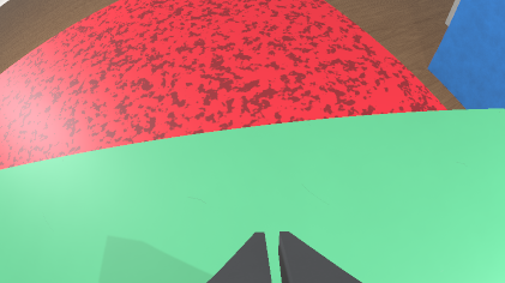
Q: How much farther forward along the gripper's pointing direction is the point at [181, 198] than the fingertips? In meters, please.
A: approx. 0.114 m
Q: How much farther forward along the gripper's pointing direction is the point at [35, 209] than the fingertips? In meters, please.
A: approx. 0.114 m
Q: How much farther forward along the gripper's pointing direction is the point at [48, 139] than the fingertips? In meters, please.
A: approx. 0.179 m
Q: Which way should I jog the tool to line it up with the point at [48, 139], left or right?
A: left
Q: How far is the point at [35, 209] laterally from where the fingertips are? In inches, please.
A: 9.1 in to the left
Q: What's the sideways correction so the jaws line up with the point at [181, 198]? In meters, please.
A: 0.065 m to the left
